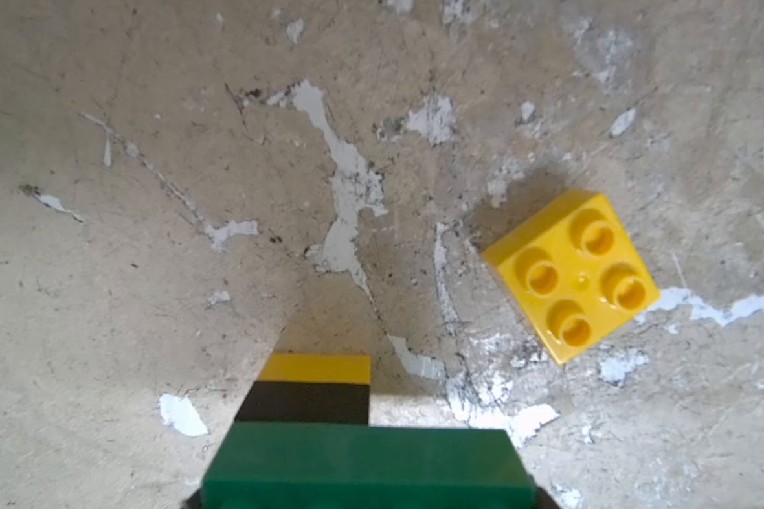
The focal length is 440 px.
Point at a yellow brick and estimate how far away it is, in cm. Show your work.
Location: (566, 261)
Opposite edges: (520, 308), (626, 235)
Span in the image = √((626 - 520)² + (308 - 235)²) = 129 px
Physical span ≈ 3.1 cm
Distance = focal length · physical span / span in the image = 440 · 3.1 / 129 = 10.6 cm
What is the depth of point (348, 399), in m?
0.11
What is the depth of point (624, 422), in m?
0.14
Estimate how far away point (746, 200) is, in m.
0.13
